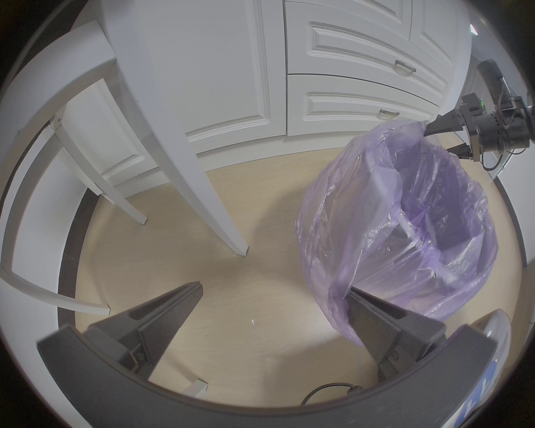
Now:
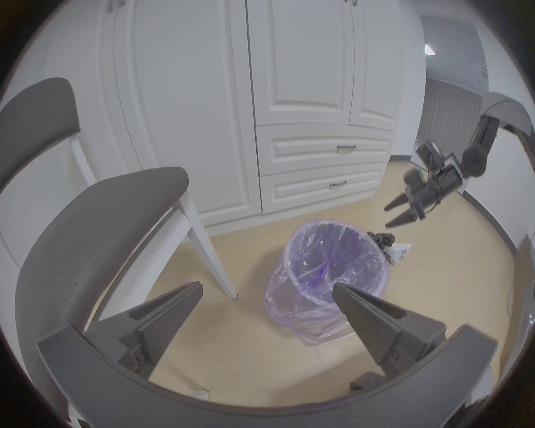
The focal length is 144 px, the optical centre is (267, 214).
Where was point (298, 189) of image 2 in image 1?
[340, 106]
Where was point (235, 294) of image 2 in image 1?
[244, 249]
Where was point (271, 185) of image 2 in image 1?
[303, 92]
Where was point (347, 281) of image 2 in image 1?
[434, 245]
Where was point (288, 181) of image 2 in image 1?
[329, 90]
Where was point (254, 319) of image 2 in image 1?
[270, 288]
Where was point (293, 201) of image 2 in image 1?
[331, 123]
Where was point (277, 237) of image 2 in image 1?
[305, 171]
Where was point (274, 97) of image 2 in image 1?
out of view
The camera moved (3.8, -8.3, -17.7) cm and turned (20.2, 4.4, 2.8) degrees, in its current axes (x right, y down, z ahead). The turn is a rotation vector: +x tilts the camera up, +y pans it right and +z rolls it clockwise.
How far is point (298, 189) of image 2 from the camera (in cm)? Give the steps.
Same point in image 1: (340, 106)
Lens distortion: too large to triangulate
Depth by eye ≈ 62.9 cm
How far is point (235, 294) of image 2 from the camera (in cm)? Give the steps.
Same point in image 1: (244, 249)
Lens distortion: too large to triangulate
Depth by eye ≈ 43.5 cm
